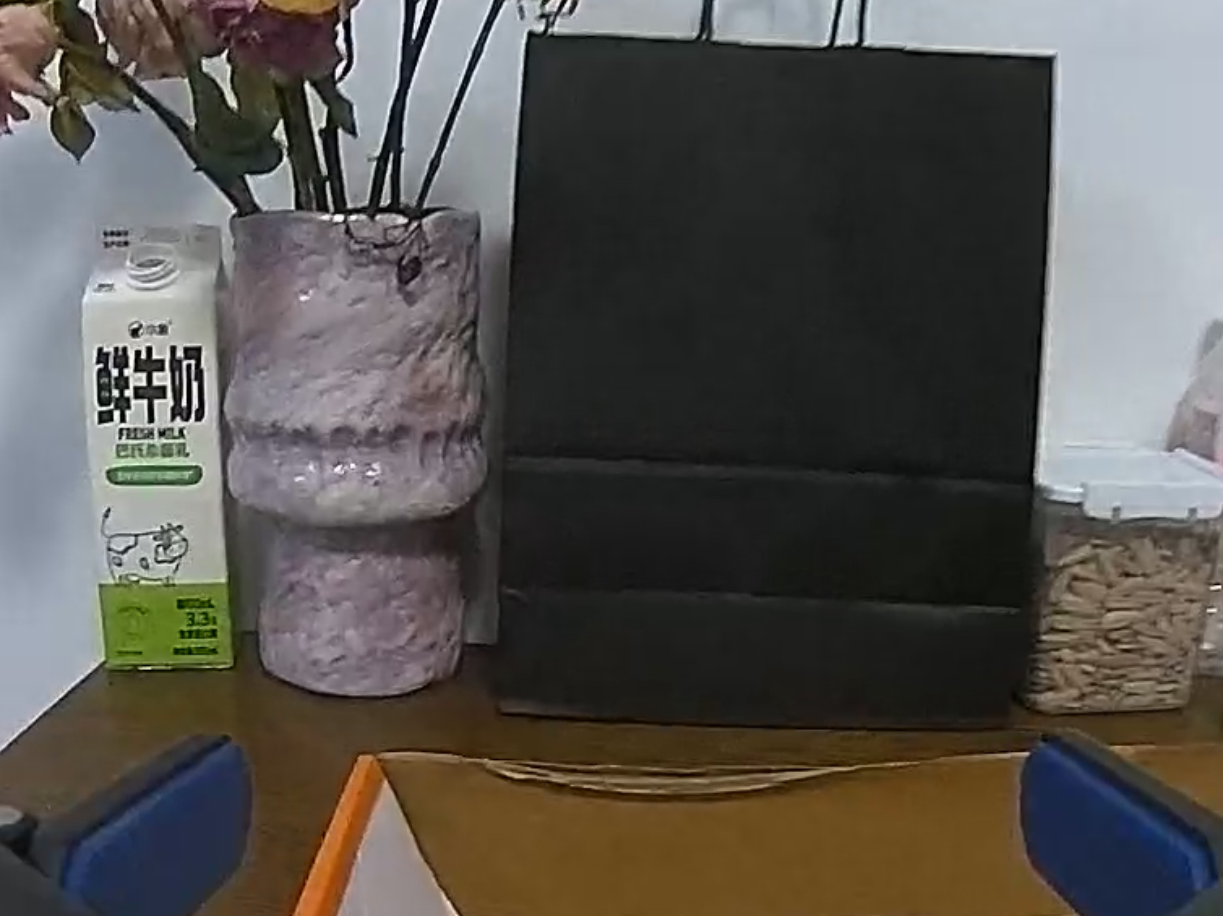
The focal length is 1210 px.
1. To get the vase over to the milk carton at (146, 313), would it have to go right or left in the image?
left
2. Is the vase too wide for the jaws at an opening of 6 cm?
yes
